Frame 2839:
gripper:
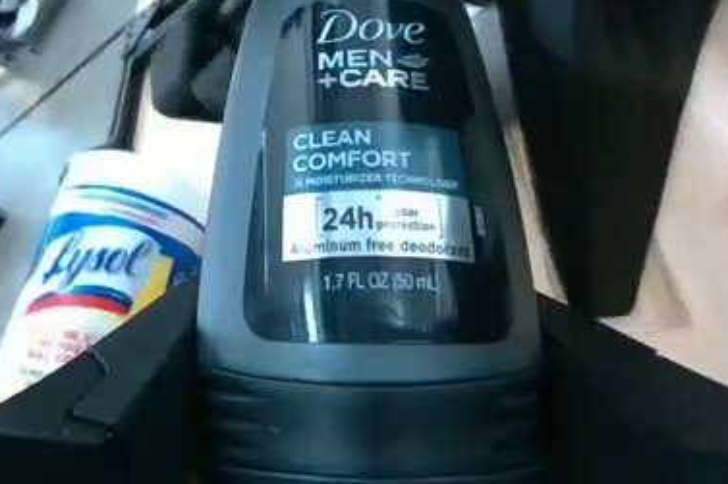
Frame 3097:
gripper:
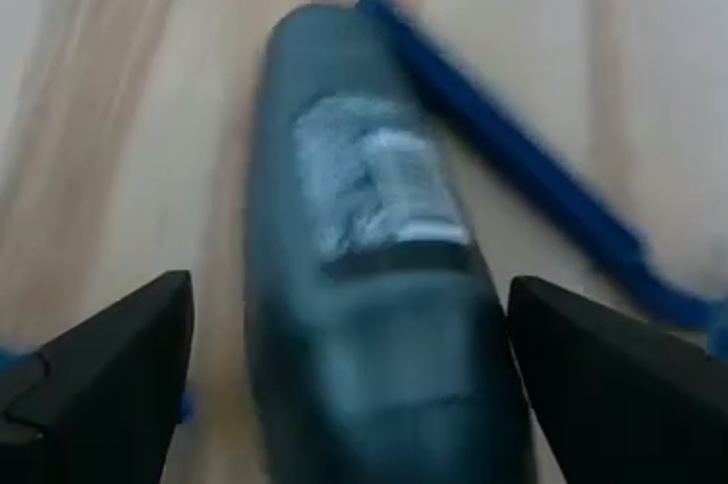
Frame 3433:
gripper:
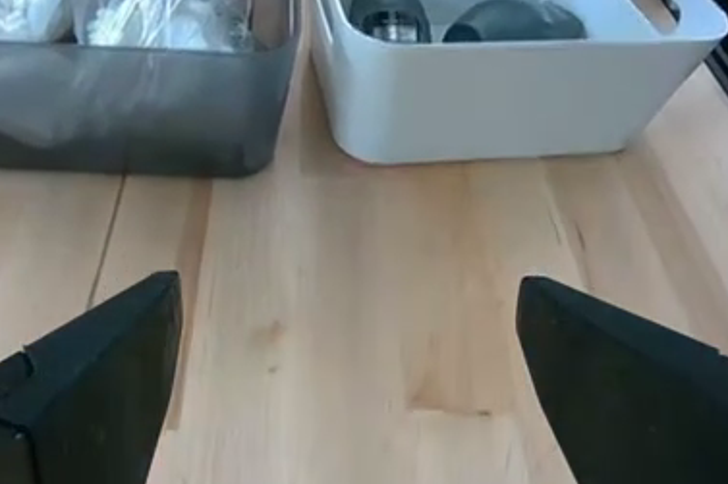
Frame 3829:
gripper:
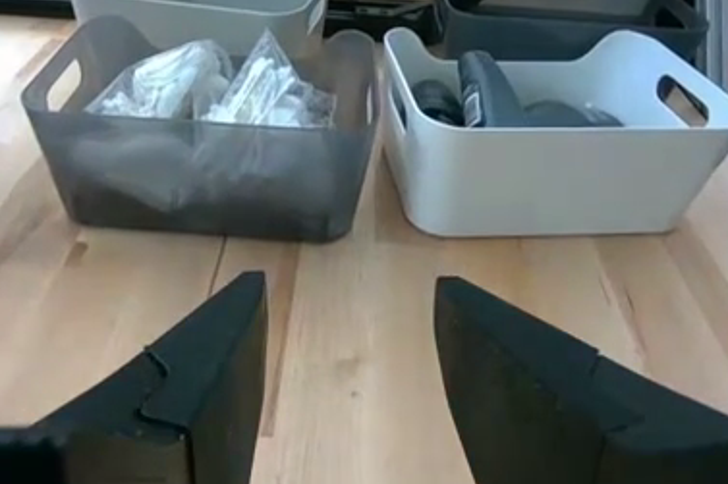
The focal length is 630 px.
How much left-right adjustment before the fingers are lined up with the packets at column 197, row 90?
71 millimeters to the left

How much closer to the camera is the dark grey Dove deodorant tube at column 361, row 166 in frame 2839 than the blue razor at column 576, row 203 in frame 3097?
59 millimeters

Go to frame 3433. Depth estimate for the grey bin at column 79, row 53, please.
259 millimeters

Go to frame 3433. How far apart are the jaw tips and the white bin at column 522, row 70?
213 millimeters

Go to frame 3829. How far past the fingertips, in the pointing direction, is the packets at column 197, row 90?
287 millimeters

